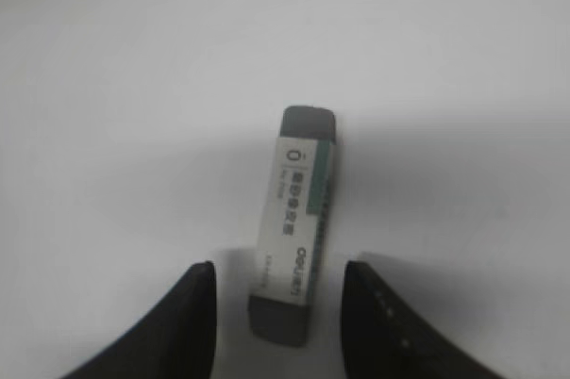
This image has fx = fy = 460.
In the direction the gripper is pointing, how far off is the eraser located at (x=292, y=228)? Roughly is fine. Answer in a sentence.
Along the tool axis, the eraser located at (x=292, y=228) sits beyond the tool tip by 1 centimeter.
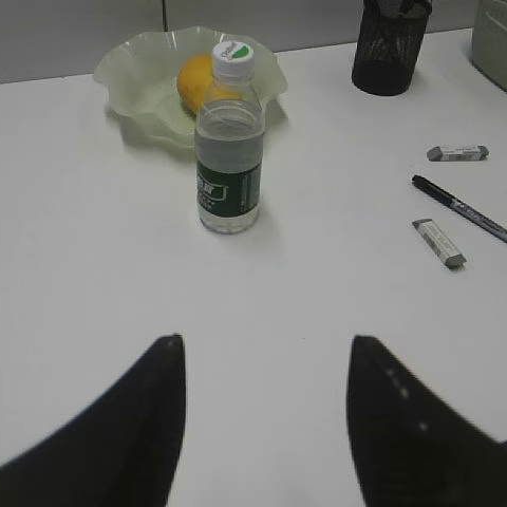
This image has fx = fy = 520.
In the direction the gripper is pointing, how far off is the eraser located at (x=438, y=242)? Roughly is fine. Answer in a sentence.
Along the tool axis, the eraser located at (x=438, y=242) sits beyond the tool tip by 35 centimeters.
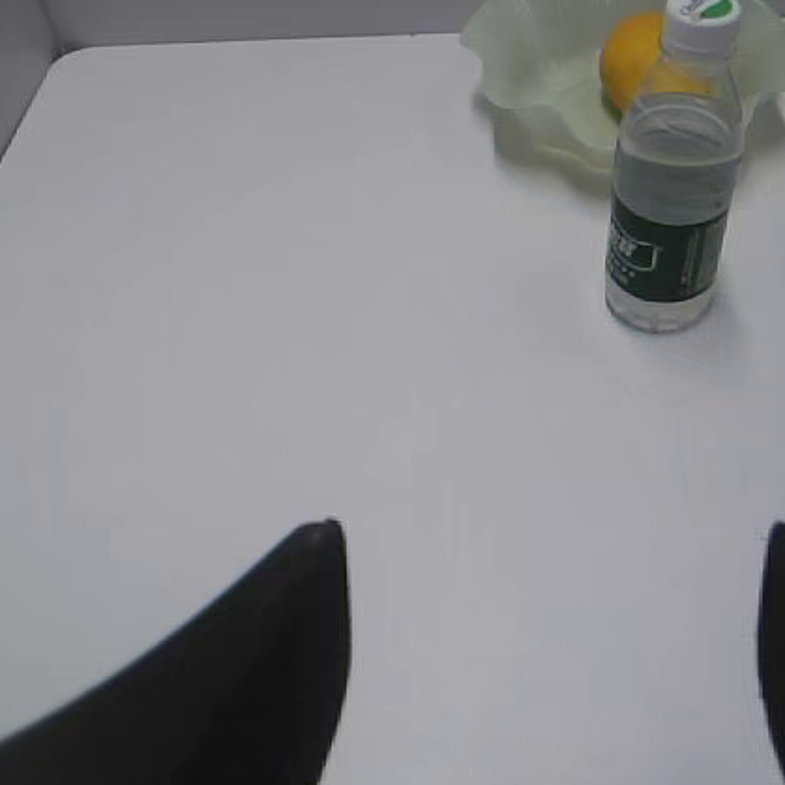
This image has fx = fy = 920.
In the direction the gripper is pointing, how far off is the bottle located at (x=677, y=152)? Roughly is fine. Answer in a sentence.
Along the tool axis, the bottle located at (x=677, y=152) sits beyond the tool tip by 30 centimeters.
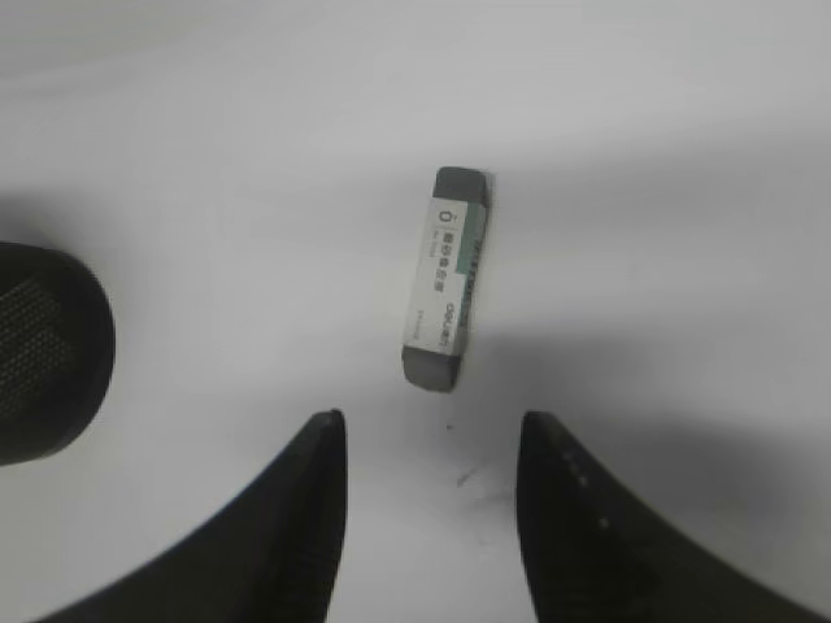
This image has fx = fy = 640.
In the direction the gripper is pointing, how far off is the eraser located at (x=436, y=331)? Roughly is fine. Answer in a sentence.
Along the tool axis, the eraser located at (x=436, y=331) sits beyond the tool tip by 7 centimeters.
